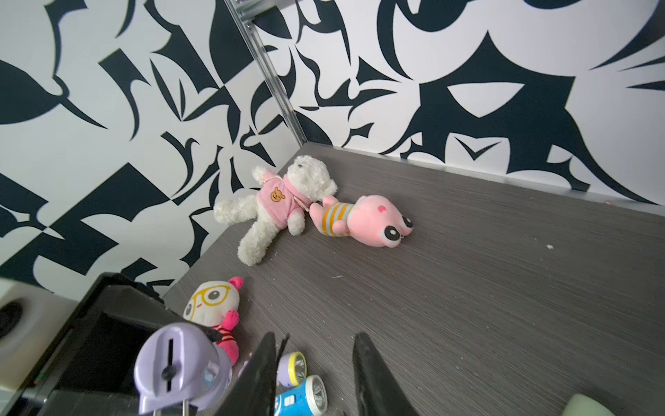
measured fingertip distance to the pink toy seen at (366, 219): 0.355 metres
